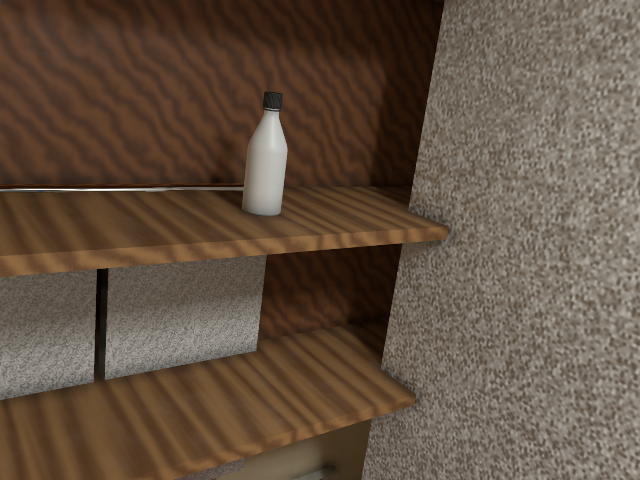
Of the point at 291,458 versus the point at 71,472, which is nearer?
the point at 71,472

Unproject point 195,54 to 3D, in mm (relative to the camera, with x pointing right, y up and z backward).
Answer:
(-220, 328, -1057)

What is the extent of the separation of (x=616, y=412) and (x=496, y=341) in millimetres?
220

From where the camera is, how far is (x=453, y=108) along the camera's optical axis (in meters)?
1.077

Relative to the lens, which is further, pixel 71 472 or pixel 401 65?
pixel 401 65

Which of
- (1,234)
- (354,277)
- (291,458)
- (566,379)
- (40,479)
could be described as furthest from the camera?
(291,458)

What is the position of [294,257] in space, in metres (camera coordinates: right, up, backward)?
(-0.056, -0.039, -1.323)

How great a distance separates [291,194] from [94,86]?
0.412 m

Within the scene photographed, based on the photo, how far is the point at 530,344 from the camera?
0.976 m

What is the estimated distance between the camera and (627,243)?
0.839m

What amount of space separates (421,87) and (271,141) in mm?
569

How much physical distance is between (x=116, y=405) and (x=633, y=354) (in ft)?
2.695

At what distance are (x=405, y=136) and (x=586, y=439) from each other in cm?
77.0

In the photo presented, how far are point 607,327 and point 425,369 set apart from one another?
391 mm

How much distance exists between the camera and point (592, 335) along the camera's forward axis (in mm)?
888

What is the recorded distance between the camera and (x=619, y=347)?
2.810 feet

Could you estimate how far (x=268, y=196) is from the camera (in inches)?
38.63

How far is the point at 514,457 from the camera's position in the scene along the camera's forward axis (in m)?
1.014

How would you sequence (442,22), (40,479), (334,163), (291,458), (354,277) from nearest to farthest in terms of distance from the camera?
(40,479), (442,22), (334,163), (354,277), (291,458)

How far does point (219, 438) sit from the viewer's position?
0.974 meters

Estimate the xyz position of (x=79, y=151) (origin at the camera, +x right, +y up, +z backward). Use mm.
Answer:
(-399, 147, -992)

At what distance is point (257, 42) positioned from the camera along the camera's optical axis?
3.672ft

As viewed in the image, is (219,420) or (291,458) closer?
(219,420)
